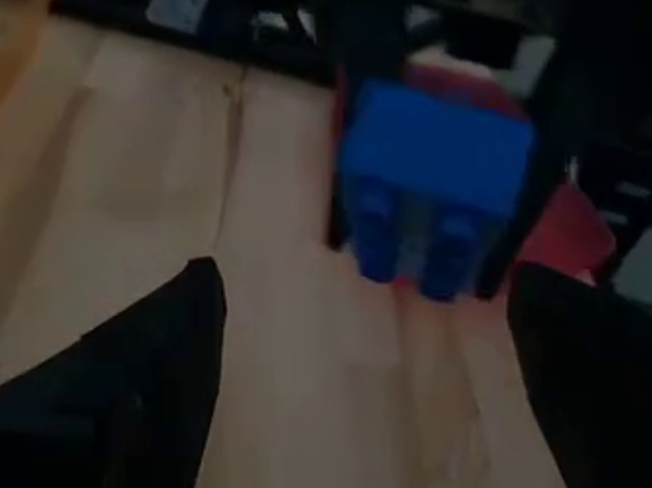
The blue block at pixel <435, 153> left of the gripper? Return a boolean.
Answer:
False
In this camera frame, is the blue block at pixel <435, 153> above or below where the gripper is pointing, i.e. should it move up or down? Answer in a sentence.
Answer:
Move up in the image.
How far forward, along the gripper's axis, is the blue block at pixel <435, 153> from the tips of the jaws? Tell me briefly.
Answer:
Approximately 0.015 metres.
